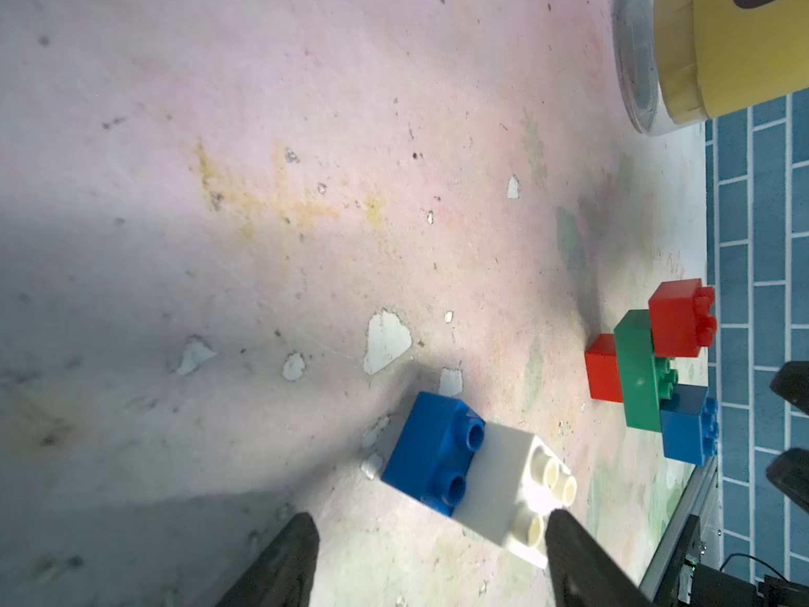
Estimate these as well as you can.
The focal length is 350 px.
For the TCP to reach the white brick seen at x=510, y=470, what translation is needed in the TCP frame in centimeters? Use a full sentence.
=> I can touch the white brick seen at x=510, y=470 with my fingertips by moving 2.4 cm to the right, 0.2 cm up and 1.3 cm forward.
How far ahead of the fingertips, along the gripper's axis, is the blue brick seen at x=429, y=447 in centimeters? Use a full sentence.
=> The fingertips would draw even with the blue brick seen at x=429, y=447 after a forward move of 1.8 cm.
How much should the hand move in the plane normal to the approach direction to point right at the blue brick seen at x=429, y=447 in centimeters? Use a full sentence.
=> Aiming the tool tip at the blue brick seen at x=429, y=447 without moving forward requires 0.0 cm to the left and 0.5 cm up.
